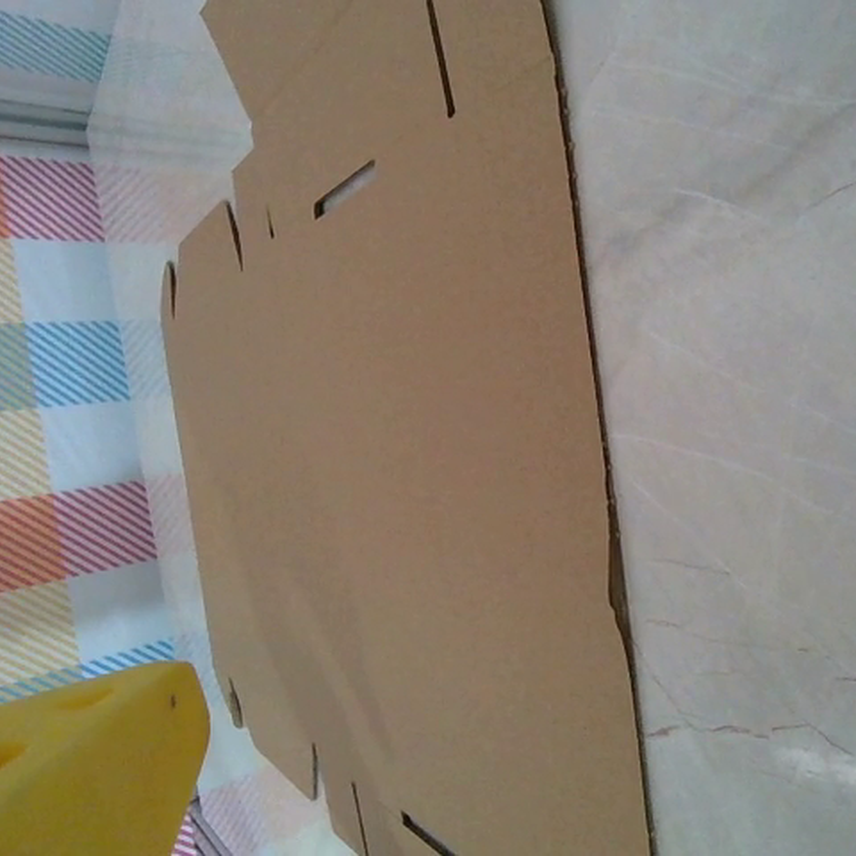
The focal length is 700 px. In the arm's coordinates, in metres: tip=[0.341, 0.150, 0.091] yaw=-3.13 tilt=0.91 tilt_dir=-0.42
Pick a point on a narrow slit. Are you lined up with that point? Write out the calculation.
Narrow slit: pixel (414, 828)
Going straight down, the gripper lands at: (834, 565)
Offset right in the image ≈ -0.189 m
Offset up in the image ≈ -0.168 m
Image right, in the arm's axes = (cos(yaw), sin(yaw)) = (cos(-3.13), sin(-3.13)) = (-1.000, -0.012)
Image up, in the arm's axes = (-sin(yaw), cos(yaw)) = (0.012, -1.000)
Move = offset right * image right + offset up * image up = -0.189 * (-1.000, -0.012) + (-0.168) * (0.012, -1.000) = (0.187, 0.170) m
New position = tip + move = (0.341, 0.150) + (0.187, 0.170) = (0.528, 0.320) m
Length of the move = sqrt(0.187^2 + 0.170^2) = 0.253 m
Lined up (within 0.02 m)? 0.253 >= 0.02, so no
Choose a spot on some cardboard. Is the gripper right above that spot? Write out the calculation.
Cardboard: pixel (378, 339)
Going straight down, the gripper lands at: (834, 565)
Offset right in the image ≈ -0.190 m
Offset up in the image ≈ 0.049 m
Image right, in the arm's axes = (cos(yaw), sin(yaw)) = (cos(-3.13), sin(-3.13)) = (-1.000, -0.012)
Image up, in the arm's axes = (-sin(yaw), cos(yaw)) = (0.012, -1.000)
Move = offset right * image right + offset up * image up = -0.190 * (-1.000, -0.012) + 0.049 * (0.012, -1.000) = (0.191, -0.047) m
New position = tip + move = (0.341, 0.150) + (0.191, -0.047) = (0.532, 0.103) m
Length of the move = sqrt(0.191^2 + (-0.047)^2) = 0.197 m
Lined up (within 0.02 m)? 0.197 >= 0.02, so no
